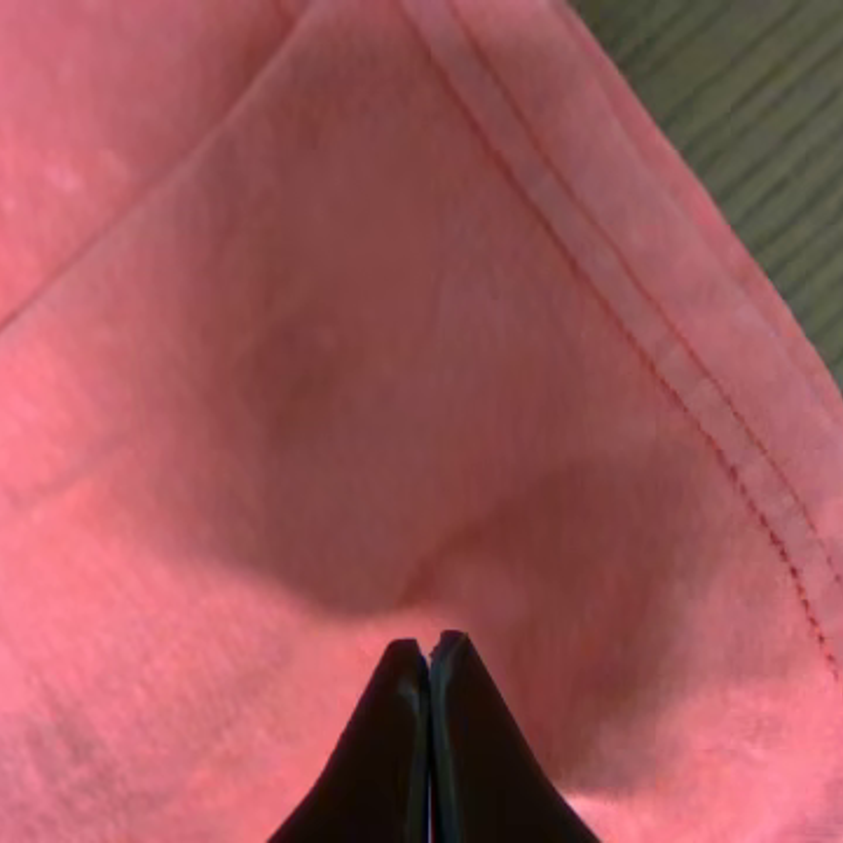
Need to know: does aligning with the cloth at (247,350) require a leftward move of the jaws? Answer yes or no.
Yes
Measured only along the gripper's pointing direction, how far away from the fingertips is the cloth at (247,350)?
2.0in
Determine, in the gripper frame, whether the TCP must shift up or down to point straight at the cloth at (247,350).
Up
